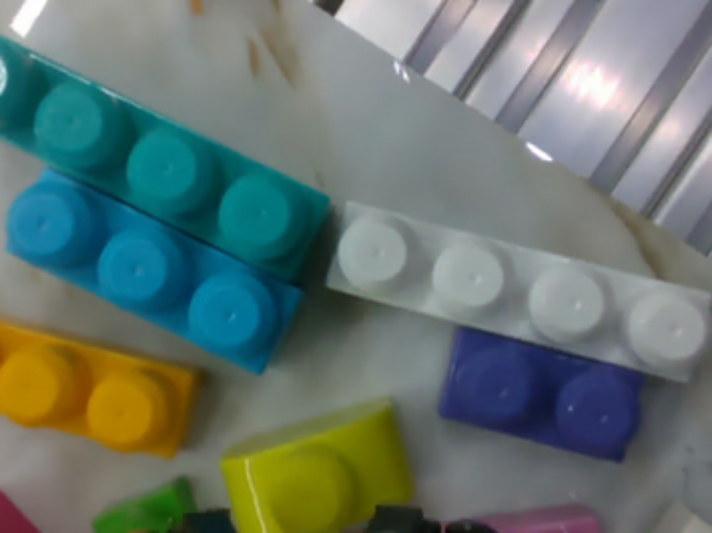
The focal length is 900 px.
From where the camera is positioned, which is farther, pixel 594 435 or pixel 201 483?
pixel 201 483

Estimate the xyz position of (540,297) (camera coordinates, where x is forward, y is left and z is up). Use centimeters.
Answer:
(29.2, -5.9, -1.0)

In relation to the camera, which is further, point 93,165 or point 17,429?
point 17,429

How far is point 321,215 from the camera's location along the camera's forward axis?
301mm

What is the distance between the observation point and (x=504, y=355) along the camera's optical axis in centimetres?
29.2

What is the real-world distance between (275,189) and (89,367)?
3.72 inches

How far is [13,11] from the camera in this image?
1.092 ft

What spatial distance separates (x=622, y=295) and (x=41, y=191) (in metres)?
0.188

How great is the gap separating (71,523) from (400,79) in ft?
0.664

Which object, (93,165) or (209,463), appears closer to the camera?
(93,165)

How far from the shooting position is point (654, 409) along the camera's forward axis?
32.7 centimetres

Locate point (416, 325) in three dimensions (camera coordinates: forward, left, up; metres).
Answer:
(0.330, -0.022, -0.022)

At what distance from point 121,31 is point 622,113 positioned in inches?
7.29

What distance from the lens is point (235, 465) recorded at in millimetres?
297

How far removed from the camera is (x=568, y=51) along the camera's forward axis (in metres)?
0.332

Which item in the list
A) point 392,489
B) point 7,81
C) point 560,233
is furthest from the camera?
point 560,233

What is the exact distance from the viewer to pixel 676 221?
33.1 cm

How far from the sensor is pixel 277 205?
0.898 ft

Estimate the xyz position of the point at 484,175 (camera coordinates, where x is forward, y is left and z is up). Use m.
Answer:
(0.330, -0.046, 0.033)

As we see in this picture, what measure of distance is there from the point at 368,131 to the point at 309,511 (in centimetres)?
13.7

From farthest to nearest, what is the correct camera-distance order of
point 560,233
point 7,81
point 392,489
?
point 560,233 → point 392,489 → point 7,81

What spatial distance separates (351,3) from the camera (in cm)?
33.3

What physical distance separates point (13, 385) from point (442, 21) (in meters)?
0.197
